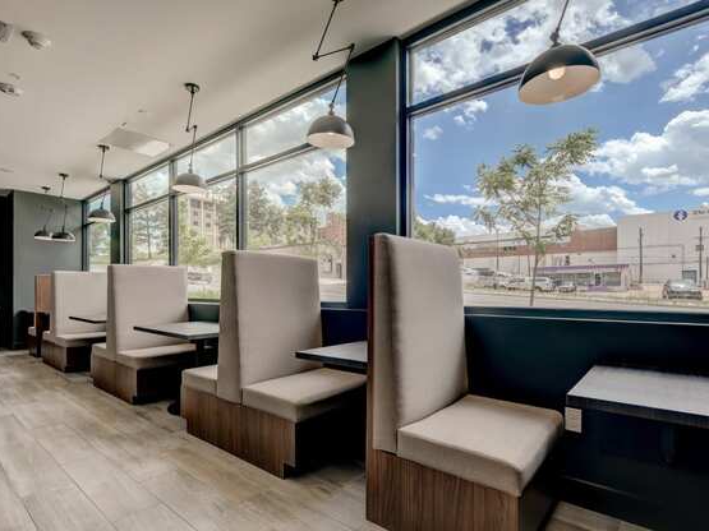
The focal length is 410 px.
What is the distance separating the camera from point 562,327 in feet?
7.41

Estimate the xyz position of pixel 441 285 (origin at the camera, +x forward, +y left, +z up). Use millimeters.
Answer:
(2214, -469, -108)

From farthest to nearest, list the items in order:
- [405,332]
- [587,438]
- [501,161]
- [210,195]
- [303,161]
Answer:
[210,195] > [303,161] > [501,161] > [587,438] > [405,332]

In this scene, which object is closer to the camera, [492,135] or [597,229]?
[597,229]

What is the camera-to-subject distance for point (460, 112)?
3147mm

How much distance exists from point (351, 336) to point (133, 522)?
5.99ft

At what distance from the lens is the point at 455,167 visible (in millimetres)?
3121

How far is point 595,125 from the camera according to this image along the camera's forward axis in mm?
2504

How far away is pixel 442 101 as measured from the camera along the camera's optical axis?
10.4 feet

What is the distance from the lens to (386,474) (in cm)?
187

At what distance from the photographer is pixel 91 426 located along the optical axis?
3196 millimetres

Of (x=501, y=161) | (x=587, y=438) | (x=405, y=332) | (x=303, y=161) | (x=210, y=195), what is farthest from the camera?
(x=210, y=195)

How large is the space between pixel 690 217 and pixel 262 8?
9.79 feet

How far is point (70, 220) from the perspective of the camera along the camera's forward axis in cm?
866

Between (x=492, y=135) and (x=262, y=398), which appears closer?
(x=262, y=398)

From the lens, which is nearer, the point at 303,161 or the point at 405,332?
the point at 405,332

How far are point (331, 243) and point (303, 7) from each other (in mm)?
1941

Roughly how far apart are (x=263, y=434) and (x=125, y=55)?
330 centimetres

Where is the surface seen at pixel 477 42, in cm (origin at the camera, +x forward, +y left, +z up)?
(305, -91, 166)

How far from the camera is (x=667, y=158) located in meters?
2.26

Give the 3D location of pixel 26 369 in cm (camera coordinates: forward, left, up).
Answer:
(555, 452, -143)

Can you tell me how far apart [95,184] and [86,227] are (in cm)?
173

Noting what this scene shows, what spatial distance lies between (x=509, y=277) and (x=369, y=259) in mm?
1350
